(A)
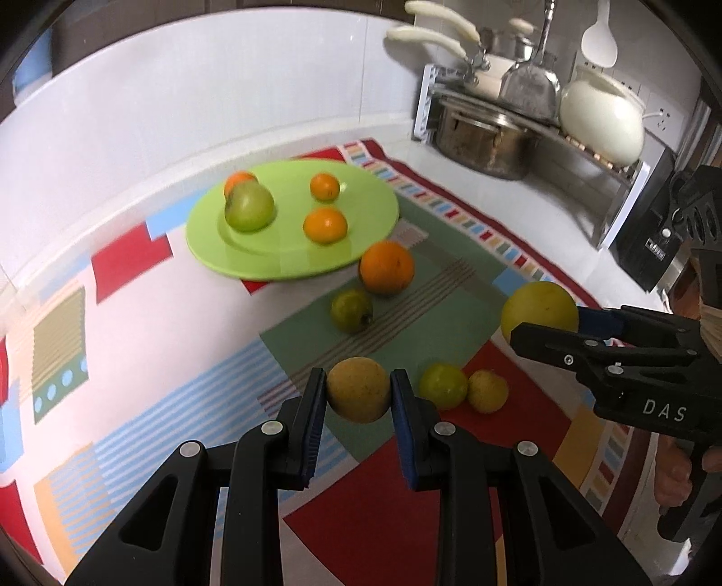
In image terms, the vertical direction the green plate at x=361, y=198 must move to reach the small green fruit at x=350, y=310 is down.
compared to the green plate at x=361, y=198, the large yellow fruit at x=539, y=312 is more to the right in this shot.
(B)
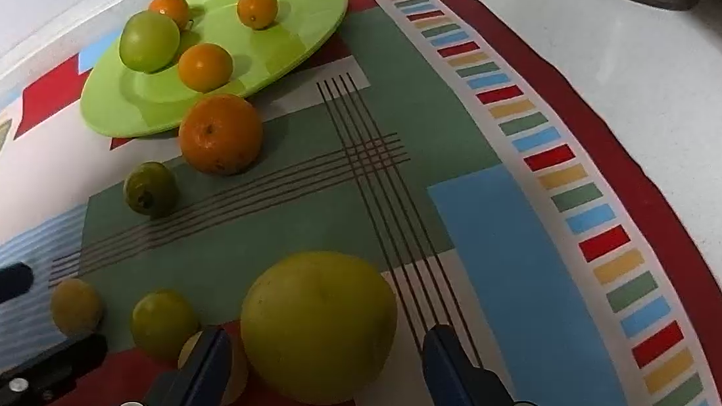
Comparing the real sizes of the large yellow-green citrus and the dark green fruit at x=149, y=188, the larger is the large yellow-green citrus.
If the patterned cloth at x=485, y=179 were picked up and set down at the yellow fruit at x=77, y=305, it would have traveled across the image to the left.
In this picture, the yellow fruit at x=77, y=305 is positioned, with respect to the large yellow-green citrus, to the left.
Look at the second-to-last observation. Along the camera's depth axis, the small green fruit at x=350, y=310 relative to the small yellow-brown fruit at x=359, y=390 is farther.
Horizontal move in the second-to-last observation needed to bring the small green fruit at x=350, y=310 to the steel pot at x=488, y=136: right.
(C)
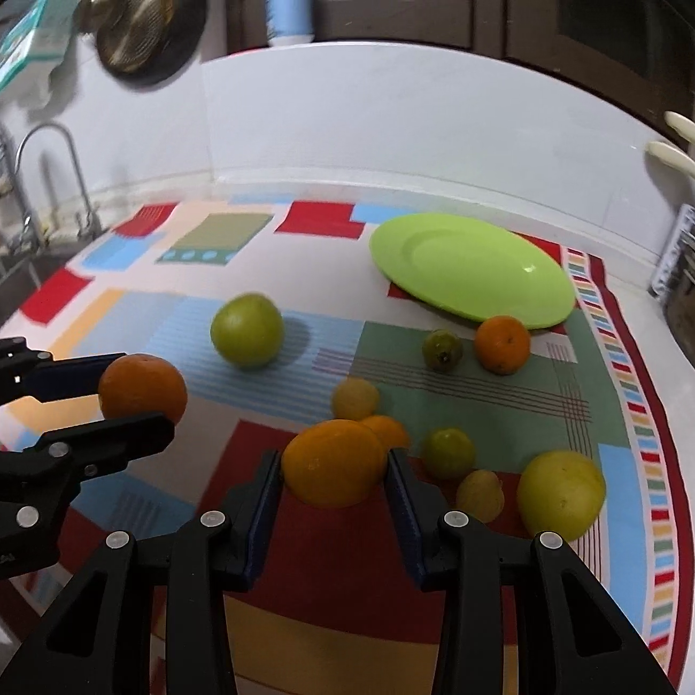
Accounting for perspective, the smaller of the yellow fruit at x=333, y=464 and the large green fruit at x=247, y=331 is the yellow fruit.
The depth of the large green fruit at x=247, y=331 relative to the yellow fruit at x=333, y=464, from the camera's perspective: farther.
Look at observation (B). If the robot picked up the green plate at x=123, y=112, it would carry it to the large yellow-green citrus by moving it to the right in the frame.
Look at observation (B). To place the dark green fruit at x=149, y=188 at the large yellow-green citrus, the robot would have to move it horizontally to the right in the image.
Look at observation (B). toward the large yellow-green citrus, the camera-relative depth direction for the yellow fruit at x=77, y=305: closer
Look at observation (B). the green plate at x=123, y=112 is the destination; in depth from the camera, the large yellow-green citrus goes farther
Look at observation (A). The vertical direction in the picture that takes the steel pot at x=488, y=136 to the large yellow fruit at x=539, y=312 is down.
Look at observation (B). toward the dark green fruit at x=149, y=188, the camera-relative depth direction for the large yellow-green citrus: farther
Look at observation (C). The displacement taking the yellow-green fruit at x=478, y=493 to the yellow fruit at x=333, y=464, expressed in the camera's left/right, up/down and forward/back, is 70 millimetres left, 30 millimetres up and 37 millimetres back.
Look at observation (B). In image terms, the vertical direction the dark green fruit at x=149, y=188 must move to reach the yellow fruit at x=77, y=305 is down.
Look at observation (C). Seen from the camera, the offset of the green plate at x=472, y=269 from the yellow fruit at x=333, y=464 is 145 millimetres right, 134 millimetres up and 208 millimetres forward.
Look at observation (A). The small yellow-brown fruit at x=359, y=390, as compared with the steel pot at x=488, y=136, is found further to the left in the image.
